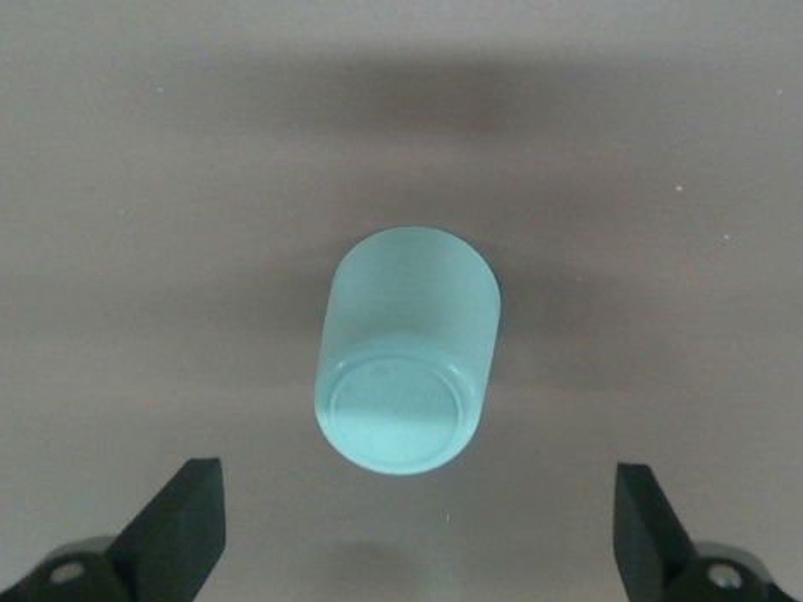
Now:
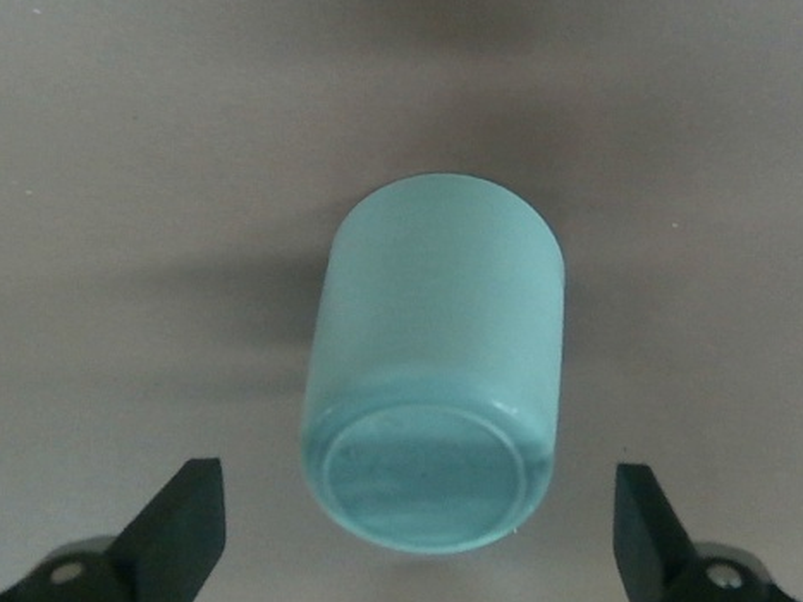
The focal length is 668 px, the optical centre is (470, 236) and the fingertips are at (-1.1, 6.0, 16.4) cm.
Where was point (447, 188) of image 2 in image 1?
[424, 235]
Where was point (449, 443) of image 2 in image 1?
[416, 389]
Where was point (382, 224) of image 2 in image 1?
[377, 254]
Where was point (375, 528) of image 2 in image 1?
[359, 449]
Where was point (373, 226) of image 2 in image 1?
[371, 255]
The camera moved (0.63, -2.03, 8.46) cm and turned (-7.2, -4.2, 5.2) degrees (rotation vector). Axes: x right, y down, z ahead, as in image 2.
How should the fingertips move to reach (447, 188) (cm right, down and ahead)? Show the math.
Same point in image 1: (424, 235)
Lens distortion: small
With the camera's turn undone = (424, 235) rotated by (7.2, 4.2, -5.2) degrees = (469, 153)
Shift in y = 153 − 188 = -35 px
Pixels from centre = 153 − 236 = -83 px
Depth = (focal length × move down − pixels from centre × move ahead) ÷ shift = (668 × (-2.03) − (-83) × 8.46) ÷ (-35) = (-1356.04 − (-702.18)) ÷ (-35) = -653.86 ÷ (-35) = 18.7 cm
Right of the camera = (x − centre x) × depth ÷ focal length = (447 − 470) × 18.7 ÷ 668 = -0.6 cm
Down from the camera = (y − centre y) × depth ÷ focal length = (188 − 236) × 18.7 ÷ 668 = -1.3 cm
Offset = (right, down, depth) − fingertips = (-0.6, -1.3, 18.7) − (-1.1, 6.0, 16.4) = (0.5, -7.3, 2.3) cm
Is that point where the fingertips would close? no
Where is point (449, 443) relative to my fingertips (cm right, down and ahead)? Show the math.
Same point in image 1: (416, 389)
Lens distortion: small
With the camera's turn undone = (416, 389) rotated by (7.2, 4.2, -5.2) degrees = (476, 304)
Shift in y = 304 − 443 = -139 px
Pixels from centre = 304 − 236 = 68 px
Depth = (focal length × move down − pixels from centre × move ahead) ÷ shift = (668 × (-2.03) − 68 × 8.46) ÷ (-139) = (-1356.04 − 575.28) ÷ (-139) = -1931.32 ÷ (-139) = 13.9 cm
Right of the camera = (x − centre x) × depth ÷ focal length = (449 − 470) × 13.9 ÷ 668 = -0.4 cm
Down from the camera = (y − centre y) × depth ÷ focal length = (443 − 236) × 13.9 ÷ 668 = 4.3 cm
Offset = (right, down, depth) − fingertips = (-0.4, 4.3, 13.9) − (-1.1, 6.0, 16.4) = (0.7, -1.7, -2.5) cm
Is that point where the fingertips would close? no
